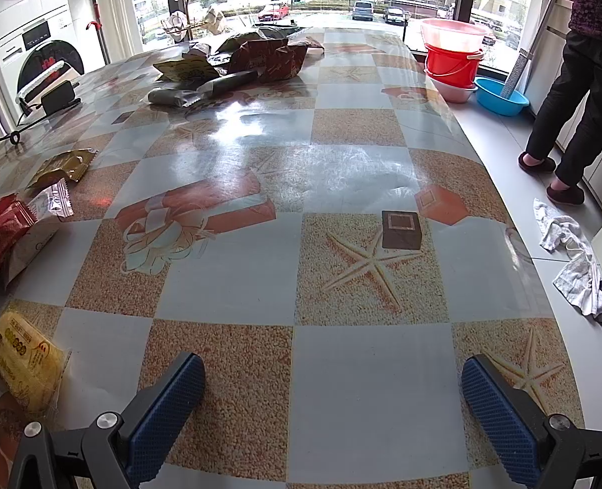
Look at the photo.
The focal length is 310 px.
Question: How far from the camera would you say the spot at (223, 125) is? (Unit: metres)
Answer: 0.23 metres

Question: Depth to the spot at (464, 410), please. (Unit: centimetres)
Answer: 9 centimetres

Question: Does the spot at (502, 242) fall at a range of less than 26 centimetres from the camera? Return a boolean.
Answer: true

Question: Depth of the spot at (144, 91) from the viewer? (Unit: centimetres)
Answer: 33 centimetres

